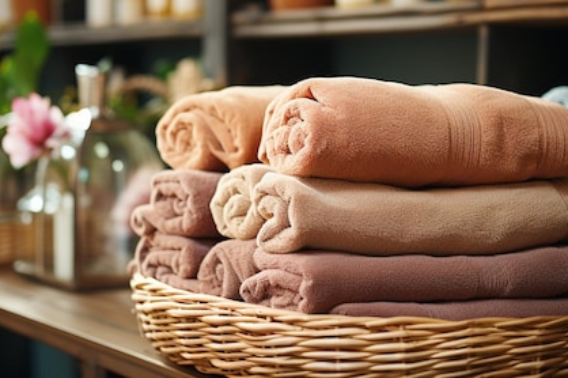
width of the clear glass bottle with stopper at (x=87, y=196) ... 13cm.
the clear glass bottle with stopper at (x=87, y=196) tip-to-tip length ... 30cm.
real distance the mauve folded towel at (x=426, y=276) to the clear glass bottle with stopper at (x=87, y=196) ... 68cm.
